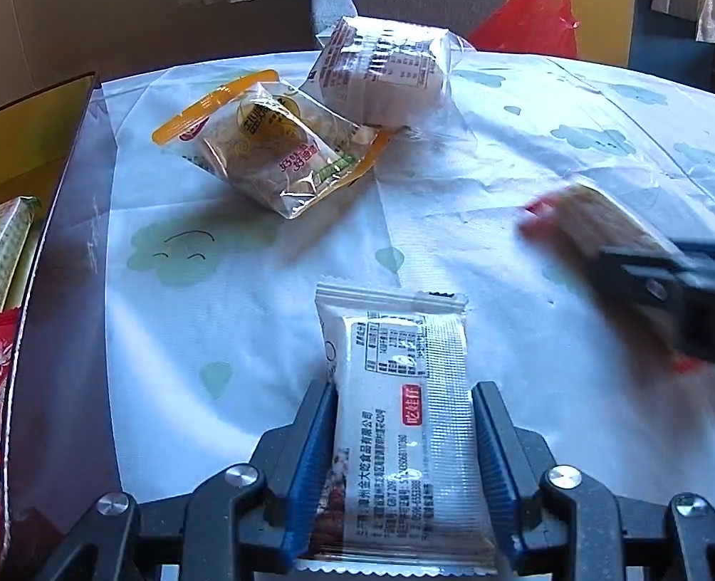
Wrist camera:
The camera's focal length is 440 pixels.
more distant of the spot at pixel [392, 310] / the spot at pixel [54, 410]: The spot at pixel [392, 310]
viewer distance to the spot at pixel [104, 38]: 1003 mm
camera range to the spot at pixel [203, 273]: 165 mm
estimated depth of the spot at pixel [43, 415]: 73 mm
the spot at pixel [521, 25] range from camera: 531 mm
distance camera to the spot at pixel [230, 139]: 181 mm
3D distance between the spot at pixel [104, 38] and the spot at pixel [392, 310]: 1404 mm
